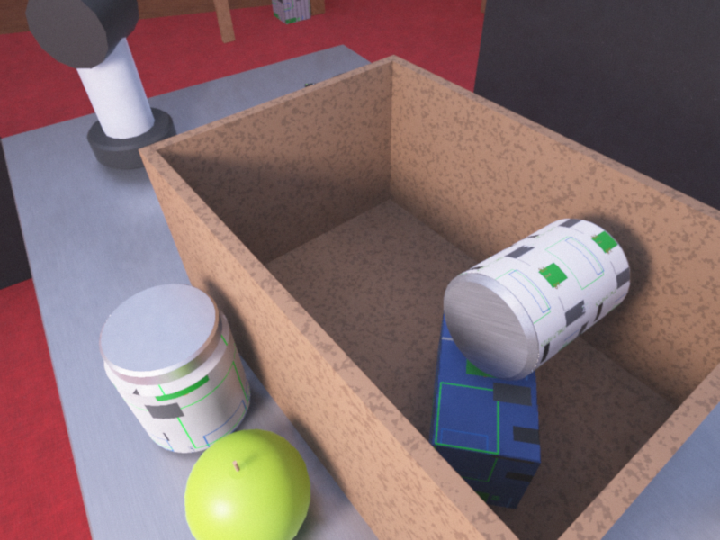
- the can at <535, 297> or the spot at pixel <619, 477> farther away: The can at <535, 297>.
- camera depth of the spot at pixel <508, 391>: 33.3cm.
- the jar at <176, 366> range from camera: 32.2cm.
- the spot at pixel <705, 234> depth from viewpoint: 32.5cm.
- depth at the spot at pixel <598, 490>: 36.5cm.
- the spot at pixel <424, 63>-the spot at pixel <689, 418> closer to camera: The spot at pixel <689, 418>.
